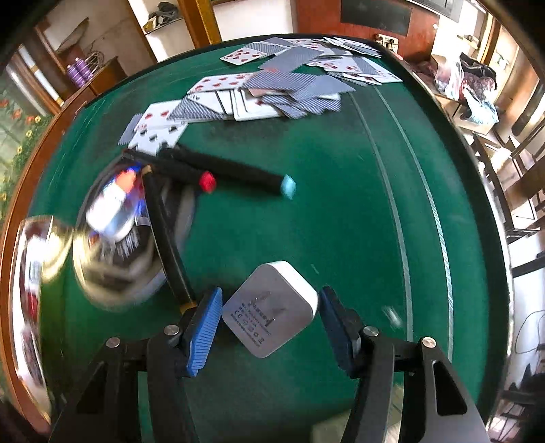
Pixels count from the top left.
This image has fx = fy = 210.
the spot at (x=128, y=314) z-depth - 145 millimetres.
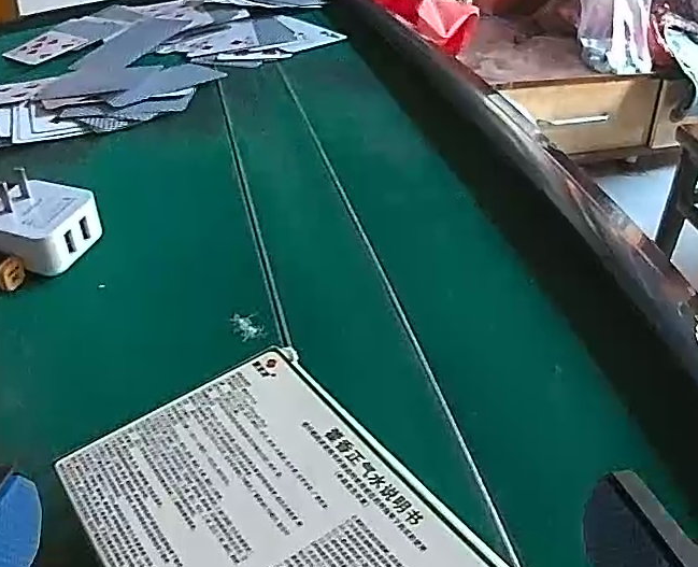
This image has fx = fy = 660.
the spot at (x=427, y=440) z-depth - 211 millimetres.
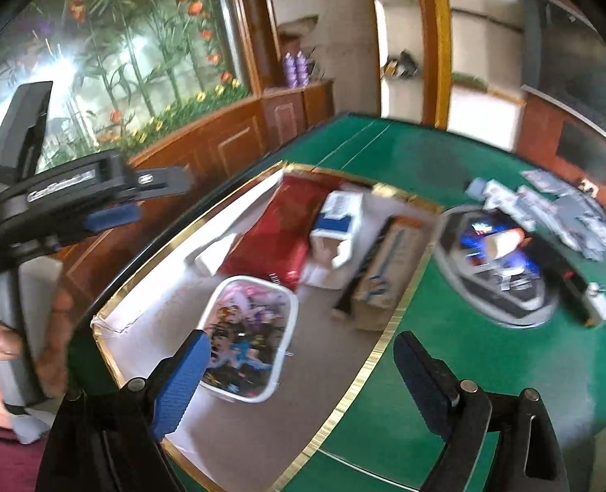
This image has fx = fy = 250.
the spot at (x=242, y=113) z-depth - 1122 millimetres.
